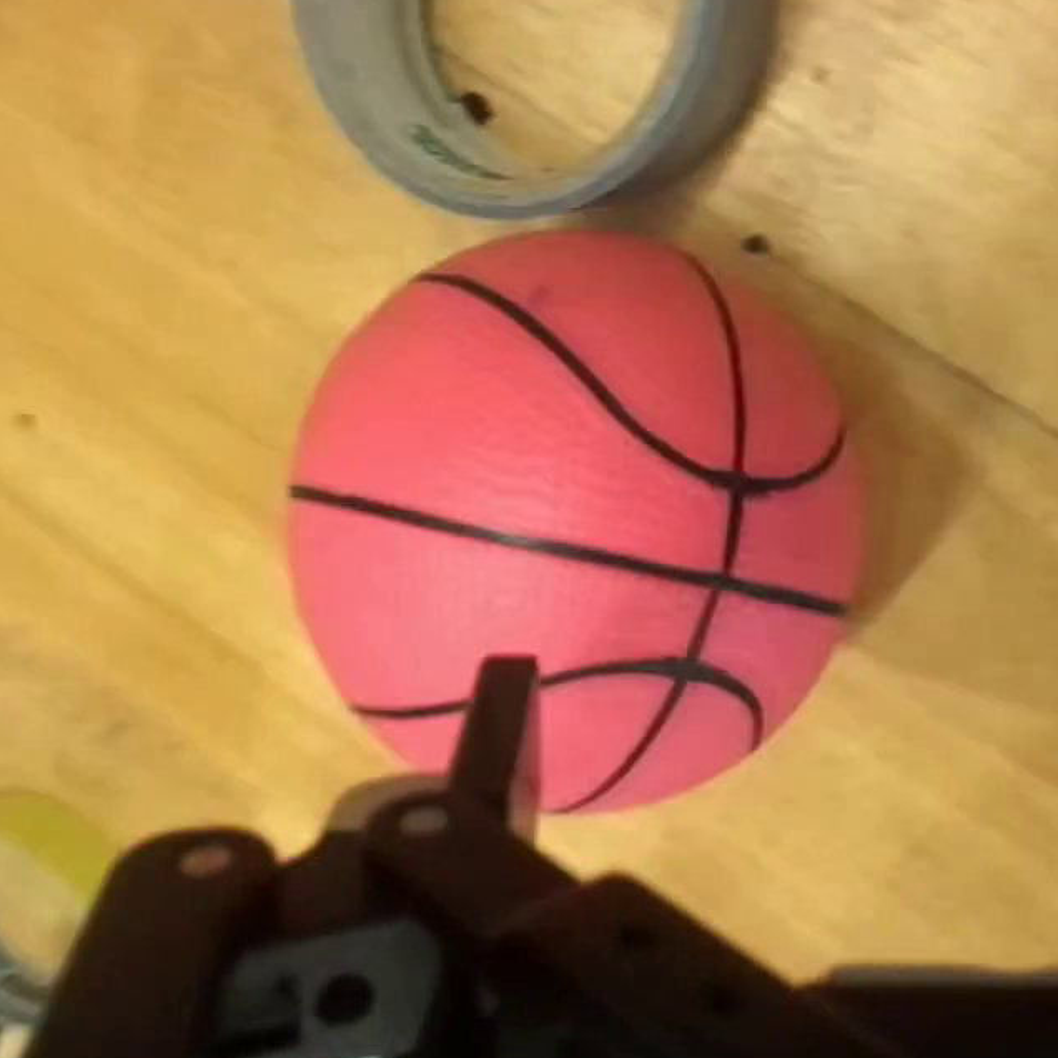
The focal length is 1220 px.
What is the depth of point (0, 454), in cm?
38.3
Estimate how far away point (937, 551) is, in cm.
29.7
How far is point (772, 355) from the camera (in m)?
0.235
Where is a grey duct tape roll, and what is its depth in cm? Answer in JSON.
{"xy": [430, 147], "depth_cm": 26.8}
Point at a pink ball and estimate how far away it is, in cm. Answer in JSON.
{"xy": [578, 501], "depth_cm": 21.3}
